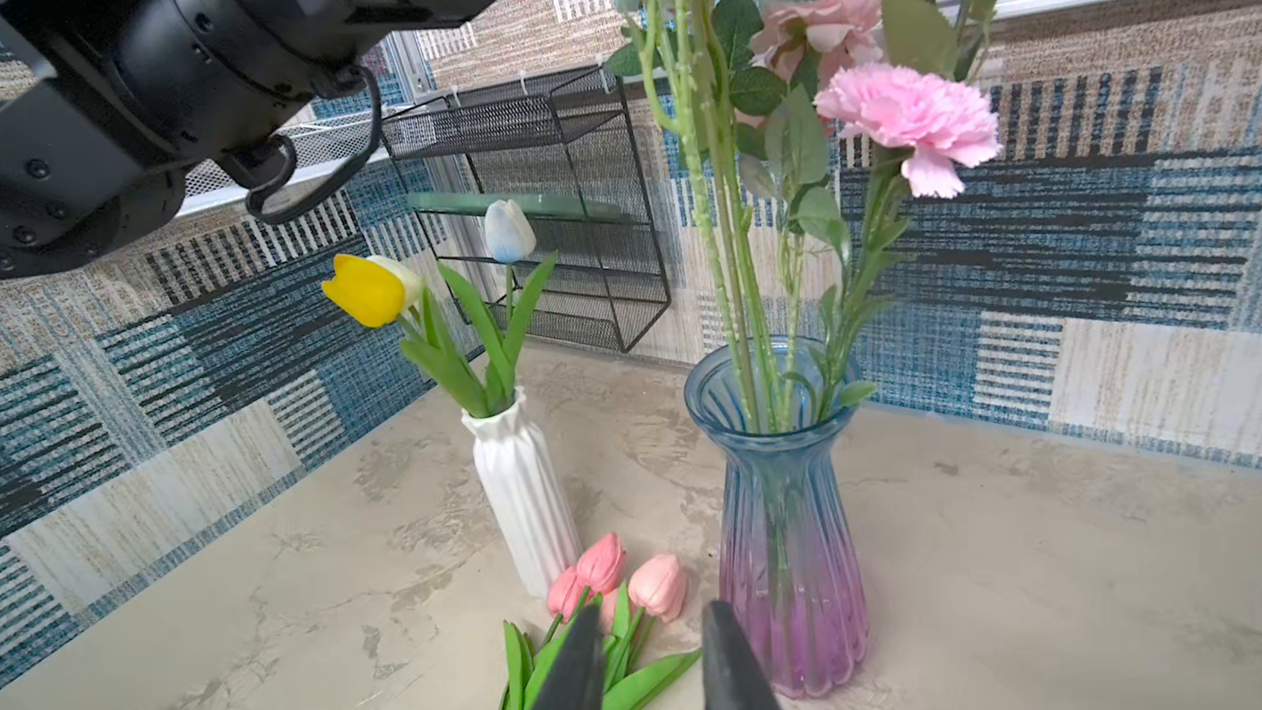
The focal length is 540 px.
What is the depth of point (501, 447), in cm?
42.1
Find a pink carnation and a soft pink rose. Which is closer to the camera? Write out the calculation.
Pink carnation: at (925, 113), depth ≈ 21.3 cm
Soft pink rose: at (834, 24), depth ≈ 30.4 cm
Compare the depths: 21.3 < 30.4
Answer: pink carnation
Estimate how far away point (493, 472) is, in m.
0.425
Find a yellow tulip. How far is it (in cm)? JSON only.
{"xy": [369, 291], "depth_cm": 32.5}
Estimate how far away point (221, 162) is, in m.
0.239
